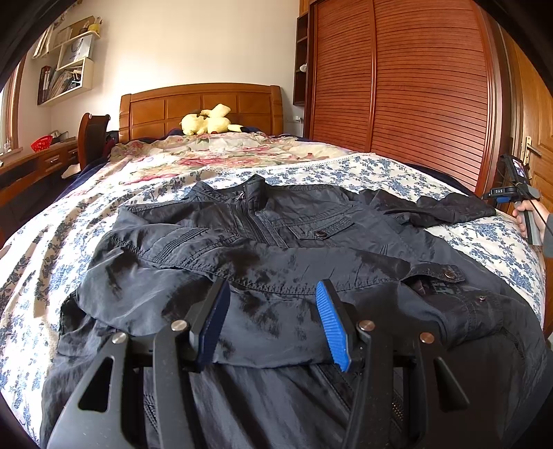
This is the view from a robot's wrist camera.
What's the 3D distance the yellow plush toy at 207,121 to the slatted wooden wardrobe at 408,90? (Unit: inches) Roughly 53.5 in.
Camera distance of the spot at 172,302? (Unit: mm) Estimated at 162 mm.
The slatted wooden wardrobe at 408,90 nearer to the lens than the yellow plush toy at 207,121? Yep.
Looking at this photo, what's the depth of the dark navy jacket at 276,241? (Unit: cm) Approximately 30.2 cm.
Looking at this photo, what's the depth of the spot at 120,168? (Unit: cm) Estimated at 80.2 cm.
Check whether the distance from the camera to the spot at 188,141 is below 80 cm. Nope.
